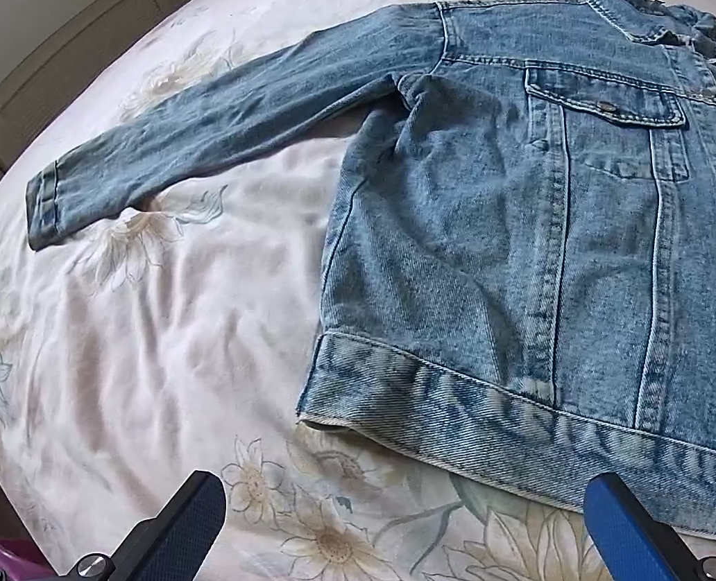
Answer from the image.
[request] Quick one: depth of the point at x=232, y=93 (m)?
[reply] 0.347 meters.
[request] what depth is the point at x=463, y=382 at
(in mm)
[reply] 164 millimeters.
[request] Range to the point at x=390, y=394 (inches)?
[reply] 6.4 inches.
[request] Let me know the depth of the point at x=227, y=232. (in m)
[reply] 0.254 meters.
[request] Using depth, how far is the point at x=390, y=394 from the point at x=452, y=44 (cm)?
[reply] 29.7 centimeters.
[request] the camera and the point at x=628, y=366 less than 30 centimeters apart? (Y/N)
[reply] Y.
